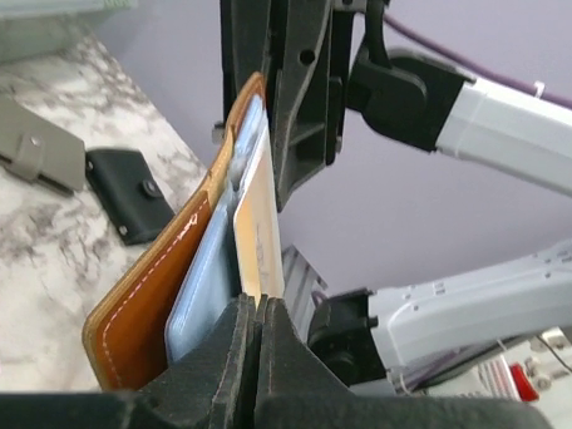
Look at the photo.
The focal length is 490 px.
Operator: The spot at (31, 277) to the spot at (323, 11), how far?
(A) 4.3 cm (B) 28.3 cm (C) 8.1 cm (D) 15.1 cm
Robot: (B) 28.3 cm
Operator: The spot at (292, 34) to the spot at (353, 250), how far?
(A) 112.9 cm (B) 54.2 cm (C) 235.2 cm
Robot: (B) 54.2 cm
Operator: The spot at (466, 220) to the spot at (74, 156), how far?
(A) 88.4 cm (B) 52.0 cm (C) 30.6 cm
Robot: (B) 52.0 cm
Operator: How much extra depth does the spot at (466, 220) have over the spot at (74, 156)?
(A) 11.0 cm (B) 24.2 cm (C) 5.0 cm (D) 53.0 cm
Robot: (B) 24.2 cm
Operator: Along the viewing direction, how far away is the spot at (31, 277)?
(A) 63.5 cm (B) 21.2 cm (C) 36.7 cm (D) 109.9 cm
Robot: (C) 36.7 cm
Operator: What's the depth of the spot at (571, 287) in this frame?
(A) 23.7 cm (B) 9.1 cm (C) 14.7 cm (D) 38.2 cm
Robot: (D) 38.2 cm
Operator: Give me the depth of the spot at (323, 11).
(A) 24.8 cm (B) 105.8 cm (C) 51.2 cm
Robot: (A) 24.8 cm
